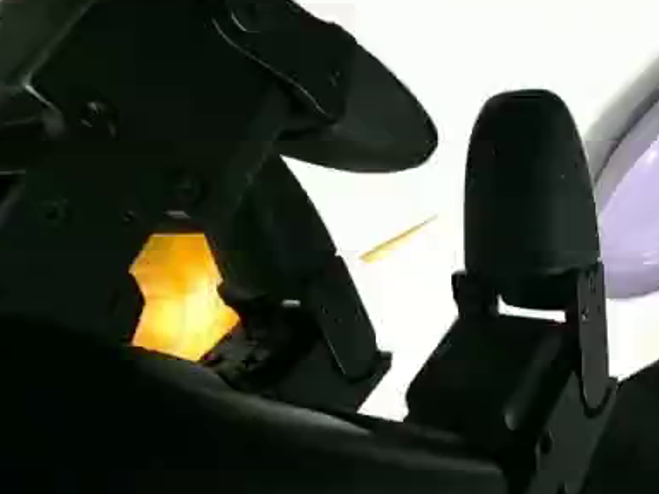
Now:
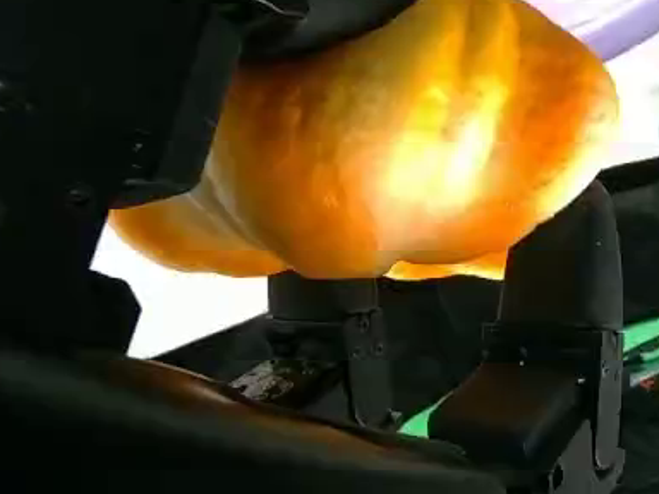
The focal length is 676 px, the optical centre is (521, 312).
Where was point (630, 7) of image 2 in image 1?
out of view
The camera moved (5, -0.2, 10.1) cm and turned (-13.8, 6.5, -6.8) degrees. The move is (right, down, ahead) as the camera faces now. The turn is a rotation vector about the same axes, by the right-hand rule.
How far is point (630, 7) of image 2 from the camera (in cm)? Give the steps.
In image 1: out of view, so can't triangulate
Estimated depth ≈ 33.7 cm
